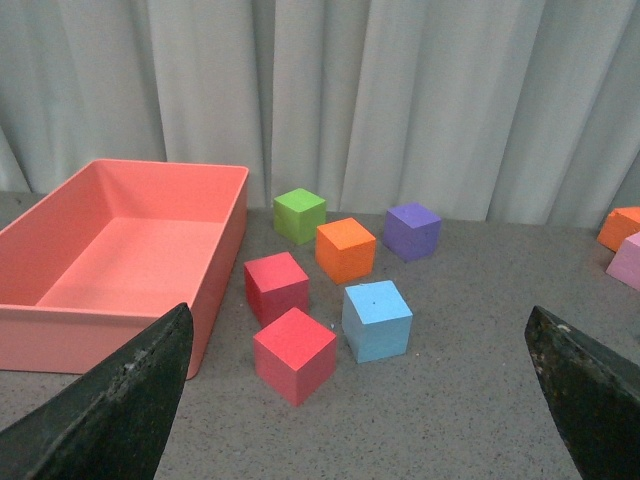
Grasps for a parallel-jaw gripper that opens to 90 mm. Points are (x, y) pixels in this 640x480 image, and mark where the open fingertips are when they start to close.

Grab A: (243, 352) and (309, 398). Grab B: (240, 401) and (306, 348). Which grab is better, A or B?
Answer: A

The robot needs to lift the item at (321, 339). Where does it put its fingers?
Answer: [[263, 382], [340, 349]]

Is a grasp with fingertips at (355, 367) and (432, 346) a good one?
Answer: No

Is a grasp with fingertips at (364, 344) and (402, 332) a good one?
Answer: No

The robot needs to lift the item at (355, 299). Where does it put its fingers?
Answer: [[335, 322], [413, 323]]

